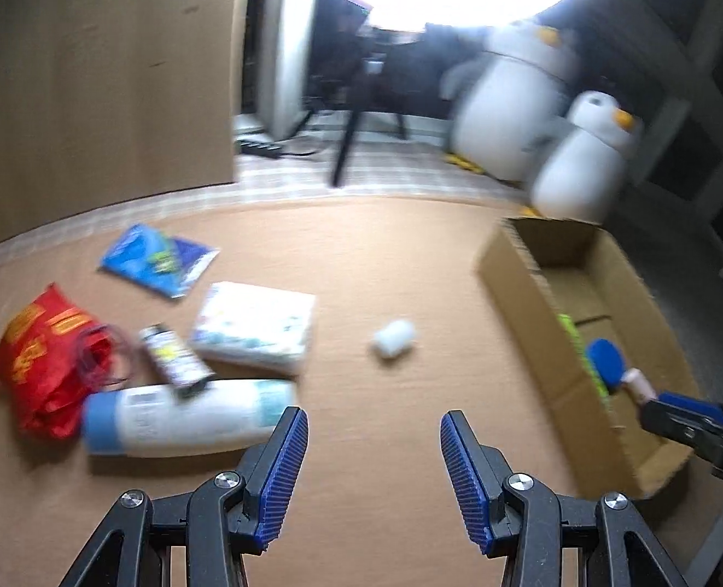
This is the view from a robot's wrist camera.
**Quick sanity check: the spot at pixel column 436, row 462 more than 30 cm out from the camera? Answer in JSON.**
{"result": false}

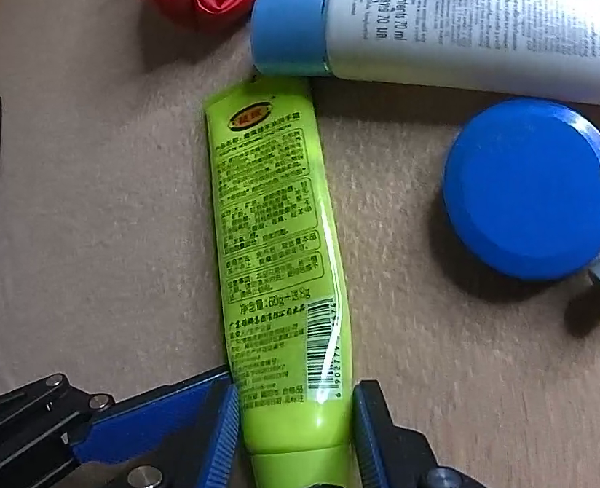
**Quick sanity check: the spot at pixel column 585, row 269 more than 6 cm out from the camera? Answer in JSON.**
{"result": true}

